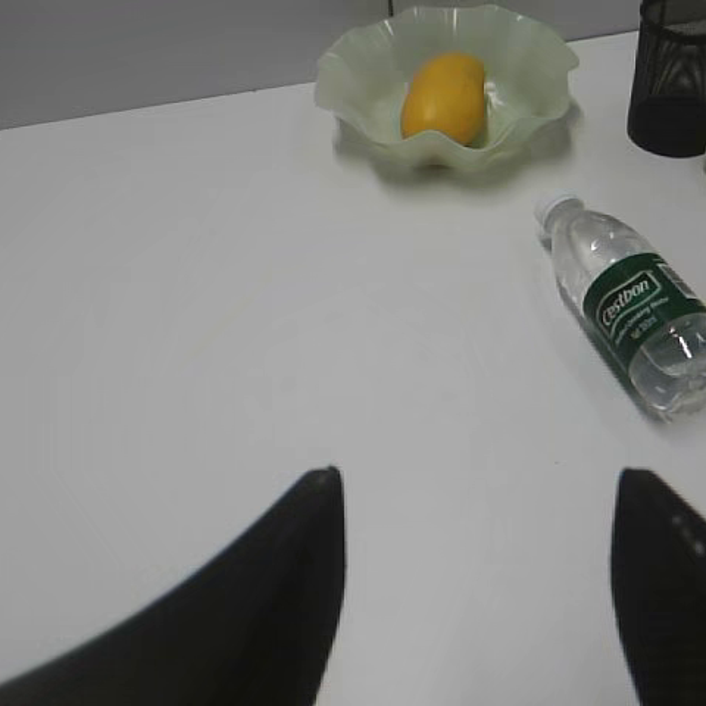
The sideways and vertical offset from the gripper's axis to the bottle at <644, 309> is 9.9 cm to the right and 6.2 cm down.
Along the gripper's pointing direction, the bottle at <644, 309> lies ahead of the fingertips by 28.1 cm.
